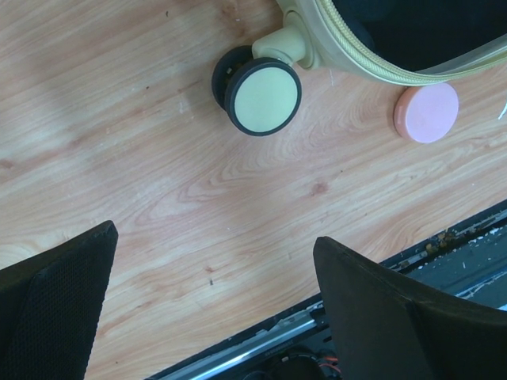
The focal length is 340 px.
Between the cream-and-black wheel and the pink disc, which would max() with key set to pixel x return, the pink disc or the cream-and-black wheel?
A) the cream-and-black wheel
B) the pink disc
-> B
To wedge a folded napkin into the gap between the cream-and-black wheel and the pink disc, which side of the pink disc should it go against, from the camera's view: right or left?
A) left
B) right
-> A
